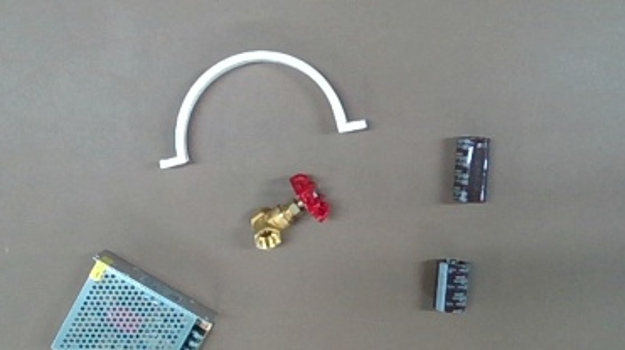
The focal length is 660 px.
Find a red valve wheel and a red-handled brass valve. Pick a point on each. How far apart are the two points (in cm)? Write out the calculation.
Red valve wheel: pixel (309, 196), depth ≈ 59.7 cm
Red-handled brass valve: pixel (268, 221), depth ≈ 61.4 cm
Offset in the image plane ≈ 4.5 cm
Depth offset = 61.4 - 59.7 = 1.7 cm
Total distance = sqrt(offset in the image plane^2 + depth offset^2) = sqrt(4.5^2 + 1.7^2) = 4.8 cm
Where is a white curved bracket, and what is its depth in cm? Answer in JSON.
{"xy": [261, 56], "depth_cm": 61.9}
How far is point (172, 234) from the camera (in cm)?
64.8
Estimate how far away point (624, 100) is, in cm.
62.4
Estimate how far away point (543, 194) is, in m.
0.632
